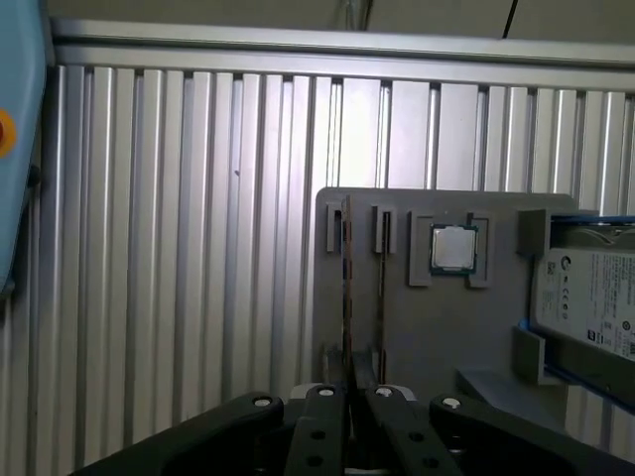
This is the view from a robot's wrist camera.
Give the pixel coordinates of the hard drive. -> 594,298
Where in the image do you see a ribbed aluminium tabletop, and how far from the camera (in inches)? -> 197,249, 12.4 inches
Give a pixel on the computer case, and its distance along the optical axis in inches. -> Can't see any computer case.
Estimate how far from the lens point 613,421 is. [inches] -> 12.7
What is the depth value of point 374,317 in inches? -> 12.2
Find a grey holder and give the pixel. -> 397,327
